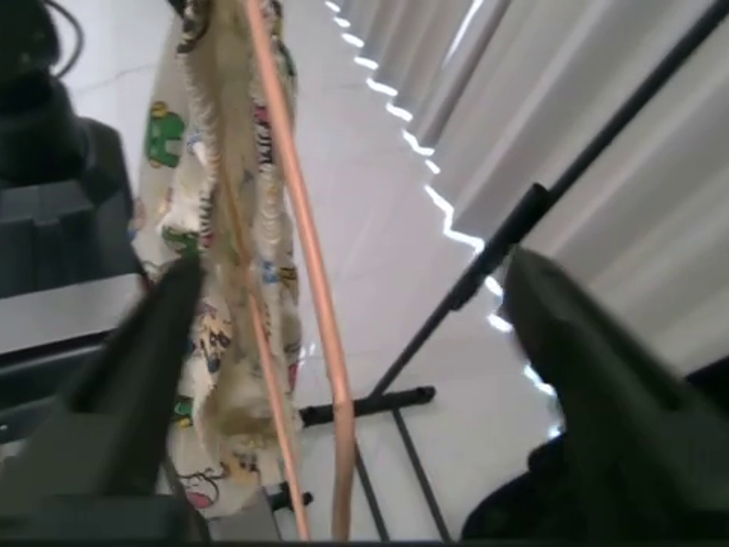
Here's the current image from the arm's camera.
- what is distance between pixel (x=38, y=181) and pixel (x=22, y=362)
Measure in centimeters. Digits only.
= 17.4
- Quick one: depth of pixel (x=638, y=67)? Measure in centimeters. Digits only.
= 116.7
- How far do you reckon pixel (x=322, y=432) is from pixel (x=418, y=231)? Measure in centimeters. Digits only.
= 79.4
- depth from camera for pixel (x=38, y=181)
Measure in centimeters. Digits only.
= 42.0
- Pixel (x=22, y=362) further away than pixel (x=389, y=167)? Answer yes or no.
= no
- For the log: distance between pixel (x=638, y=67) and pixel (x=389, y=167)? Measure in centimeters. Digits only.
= 87.1
